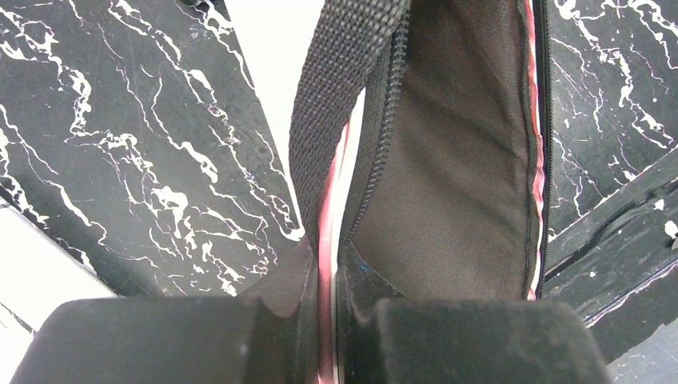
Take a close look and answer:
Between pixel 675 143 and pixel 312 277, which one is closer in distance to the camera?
pixel 312 277

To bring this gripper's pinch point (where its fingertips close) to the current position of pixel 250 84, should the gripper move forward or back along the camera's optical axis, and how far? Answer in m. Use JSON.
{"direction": "forward", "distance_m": 0.200}

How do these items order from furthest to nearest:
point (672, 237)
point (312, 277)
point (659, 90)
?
point (672, 237) → point (659, 90) → point (312, 277)

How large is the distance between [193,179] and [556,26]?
0.395 meters

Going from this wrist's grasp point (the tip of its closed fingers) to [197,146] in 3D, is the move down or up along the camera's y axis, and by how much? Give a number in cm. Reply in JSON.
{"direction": "up", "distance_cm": 6.9}

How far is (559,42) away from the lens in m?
0.335

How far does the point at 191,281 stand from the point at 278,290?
33.9cm

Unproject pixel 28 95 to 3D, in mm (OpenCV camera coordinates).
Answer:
(-317, -104, 357)

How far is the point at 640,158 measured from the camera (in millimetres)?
349

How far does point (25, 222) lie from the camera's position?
0.355 meters

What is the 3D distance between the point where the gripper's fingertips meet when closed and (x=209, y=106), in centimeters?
26.2

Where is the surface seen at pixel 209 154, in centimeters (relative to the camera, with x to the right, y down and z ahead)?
(-12.8, -4.4, 36.1)

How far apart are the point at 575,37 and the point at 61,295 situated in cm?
56.3

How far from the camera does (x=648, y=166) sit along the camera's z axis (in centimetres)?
35.0

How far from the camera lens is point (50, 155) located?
36.6cm

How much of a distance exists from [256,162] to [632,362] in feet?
1.534

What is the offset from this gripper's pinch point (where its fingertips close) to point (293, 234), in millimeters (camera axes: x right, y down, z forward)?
(-39, 23, 221)

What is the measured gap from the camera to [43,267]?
338mm

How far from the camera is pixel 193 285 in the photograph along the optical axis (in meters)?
0.382

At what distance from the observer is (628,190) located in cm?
35.6

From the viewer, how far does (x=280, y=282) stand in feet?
0.287

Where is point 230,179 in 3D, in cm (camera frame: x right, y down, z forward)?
(-10.7, -1.7, 36.4)

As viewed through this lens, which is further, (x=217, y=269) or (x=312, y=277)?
(x=217, y=269)

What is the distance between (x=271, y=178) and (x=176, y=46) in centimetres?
16.2

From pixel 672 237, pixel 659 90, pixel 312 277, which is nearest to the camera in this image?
pixel 312 277

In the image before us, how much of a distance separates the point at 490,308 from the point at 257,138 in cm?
34.4
